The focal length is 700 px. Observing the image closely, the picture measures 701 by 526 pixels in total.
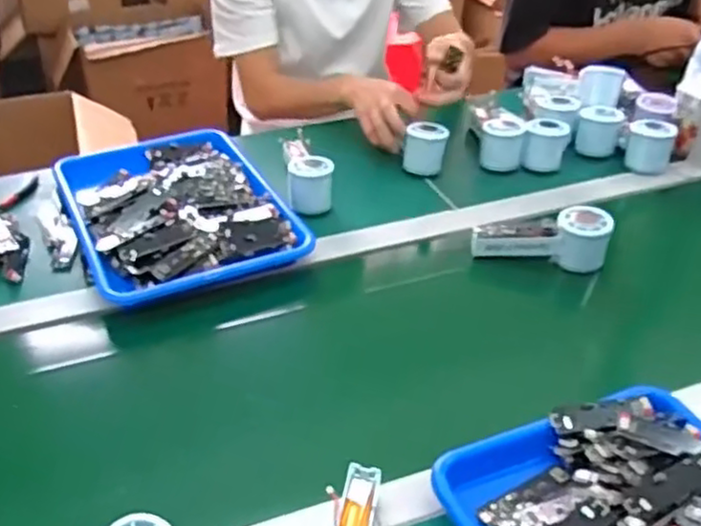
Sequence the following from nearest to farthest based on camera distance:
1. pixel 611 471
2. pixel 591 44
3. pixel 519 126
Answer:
pixel 611 471 < pixel 519 126 < pixel 591 44

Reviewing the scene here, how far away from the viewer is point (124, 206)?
82.8cm

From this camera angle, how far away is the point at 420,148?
1.003 m

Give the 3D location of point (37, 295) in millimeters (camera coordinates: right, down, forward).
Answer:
(-357, 37, 765)

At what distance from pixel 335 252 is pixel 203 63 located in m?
1.840

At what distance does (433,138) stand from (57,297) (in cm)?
54.2

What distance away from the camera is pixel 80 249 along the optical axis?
80.0 cm

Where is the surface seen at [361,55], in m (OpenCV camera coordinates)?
(0.018, -0.379, 1.304)

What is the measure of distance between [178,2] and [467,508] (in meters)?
2.506

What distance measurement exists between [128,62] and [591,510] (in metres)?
2.261

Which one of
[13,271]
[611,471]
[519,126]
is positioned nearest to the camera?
[611,471]

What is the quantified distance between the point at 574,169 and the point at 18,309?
816 millimetres

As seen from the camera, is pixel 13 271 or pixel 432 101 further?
pixel 432 101

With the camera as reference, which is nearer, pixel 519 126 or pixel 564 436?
pixel 564 436

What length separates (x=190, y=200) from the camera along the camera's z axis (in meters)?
0.860

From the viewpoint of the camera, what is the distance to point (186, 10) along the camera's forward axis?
2667mm

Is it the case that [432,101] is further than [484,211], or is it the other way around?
[432,101]

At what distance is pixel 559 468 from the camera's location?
1.988 ft

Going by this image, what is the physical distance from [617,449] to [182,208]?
53.5 cm

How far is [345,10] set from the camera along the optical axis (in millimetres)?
1258

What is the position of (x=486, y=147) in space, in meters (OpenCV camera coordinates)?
(0.190, -0.164, 1.032)

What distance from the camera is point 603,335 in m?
1.255

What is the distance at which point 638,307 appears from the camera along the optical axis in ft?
4.017
